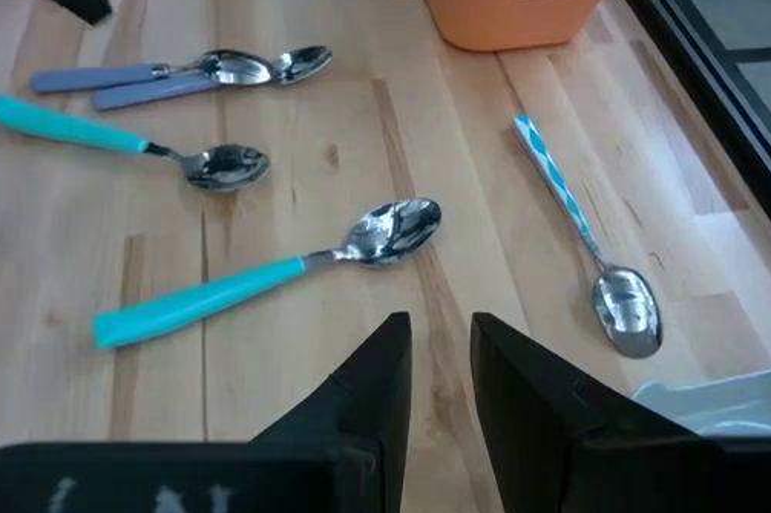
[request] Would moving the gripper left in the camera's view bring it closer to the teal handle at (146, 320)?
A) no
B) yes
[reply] B)
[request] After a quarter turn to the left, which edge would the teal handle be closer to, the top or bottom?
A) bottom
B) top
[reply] A)
